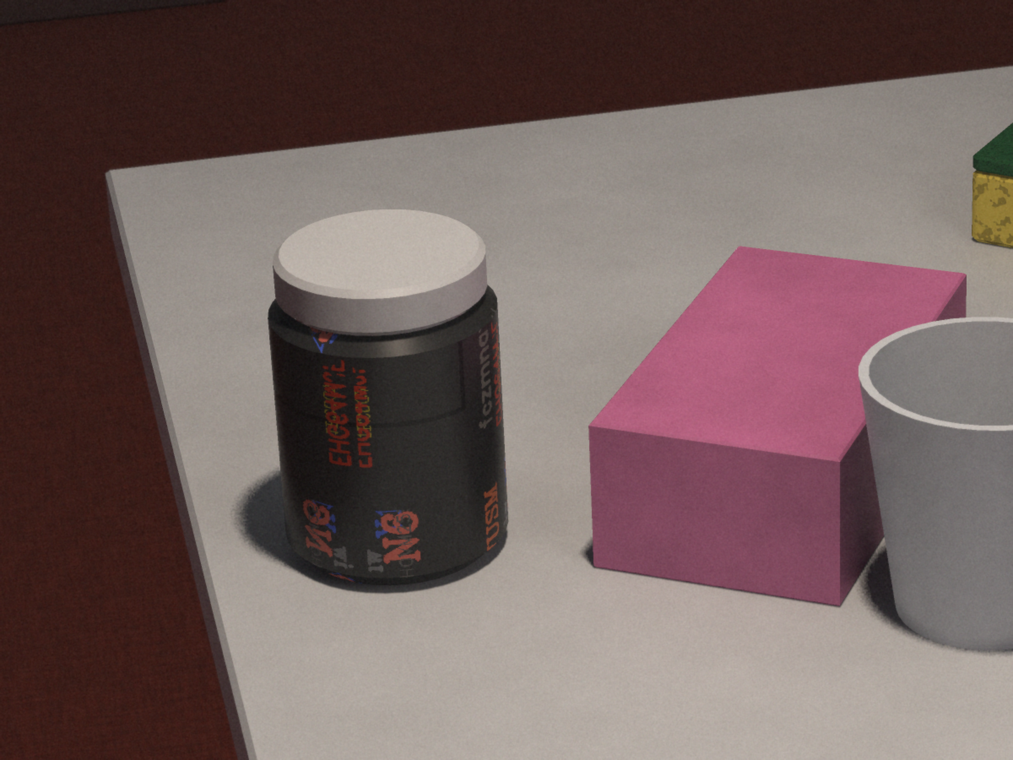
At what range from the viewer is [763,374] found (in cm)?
103.4

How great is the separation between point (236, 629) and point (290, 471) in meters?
0.053

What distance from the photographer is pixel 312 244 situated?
1.015m

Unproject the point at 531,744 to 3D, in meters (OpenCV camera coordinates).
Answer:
(0.007, 0.103, 0.941)

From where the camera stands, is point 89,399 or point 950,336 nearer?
point 950,336

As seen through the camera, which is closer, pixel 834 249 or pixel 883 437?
pixel 883 437

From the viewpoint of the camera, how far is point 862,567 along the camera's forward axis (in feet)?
3.349

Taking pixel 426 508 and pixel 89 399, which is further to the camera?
pixel 89 399

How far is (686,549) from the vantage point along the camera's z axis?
39.96 inches

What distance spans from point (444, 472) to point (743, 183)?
0.334m

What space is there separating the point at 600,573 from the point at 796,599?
6.3 centimetres

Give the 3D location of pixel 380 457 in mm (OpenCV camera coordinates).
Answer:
(-38, 23, 1001)

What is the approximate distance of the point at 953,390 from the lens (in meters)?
1.003

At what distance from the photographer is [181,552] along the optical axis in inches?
93.78

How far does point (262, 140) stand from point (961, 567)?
2.185 metres

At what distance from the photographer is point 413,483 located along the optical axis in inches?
39.60

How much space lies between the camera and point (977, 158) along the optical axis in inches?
48.33
